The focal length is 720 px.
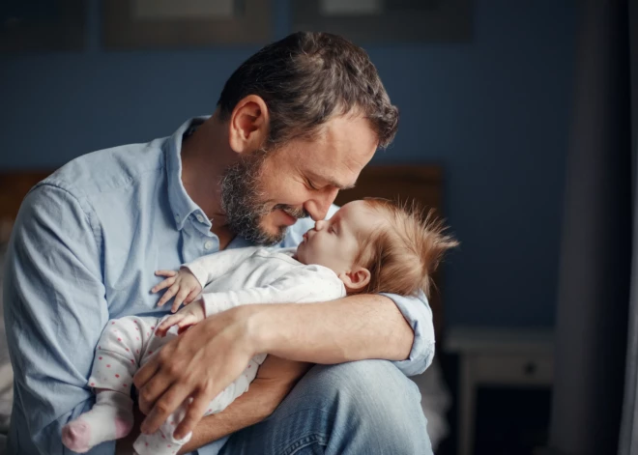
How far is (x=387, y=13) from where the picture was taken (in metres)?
2.84

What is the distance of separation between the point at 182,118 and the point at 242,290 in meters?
1.73

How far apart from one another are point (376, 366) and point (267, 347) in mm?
246

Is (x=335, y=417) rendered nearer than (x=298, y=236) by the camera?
Yes

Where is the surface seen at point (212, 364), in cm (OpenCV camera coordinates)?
(-18, 23, 120)

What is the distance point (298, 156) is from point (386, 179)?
142 centimetres

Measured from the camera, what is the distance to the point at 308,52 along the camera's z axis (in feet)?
4.84

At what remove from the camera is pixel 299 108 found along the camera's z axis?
144 centimetres

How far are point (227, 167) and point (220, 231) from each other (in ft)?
0.57

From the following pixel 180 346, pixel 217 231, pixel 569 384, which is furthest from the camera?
pixel 569 384

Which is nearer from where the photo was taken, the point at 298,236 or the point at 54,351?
the point at 54,351

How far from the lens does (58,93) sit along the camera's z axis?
2.93m

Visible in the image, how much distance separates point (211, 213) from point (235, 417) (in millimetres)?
435

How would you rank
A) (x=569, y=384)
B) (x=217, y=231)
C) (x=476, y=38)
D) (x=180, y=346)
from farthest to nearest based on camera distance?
1. (x=476, y=38)
2. (x=569, y=384)
3. (x=217, y=231)
4. (x=180, y=346)

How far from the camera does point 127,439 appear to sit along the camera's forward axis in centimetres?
132

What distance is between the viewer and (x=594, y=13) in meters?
2.02

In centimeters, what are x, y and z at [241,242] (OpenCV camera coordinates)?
(-17, 3, 159)

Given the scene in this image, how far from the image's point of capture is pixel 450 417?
9.84ft

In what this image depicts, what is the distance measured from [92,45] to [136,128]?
1.22 ft

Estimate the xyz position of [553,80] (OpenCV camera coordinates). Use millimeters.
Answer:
(929, -582, 2859)

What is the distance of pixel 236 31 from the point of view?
2863mm

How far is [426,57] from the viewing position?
287cm

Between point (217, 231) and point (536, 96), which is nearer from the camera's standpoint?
point (217, 231)
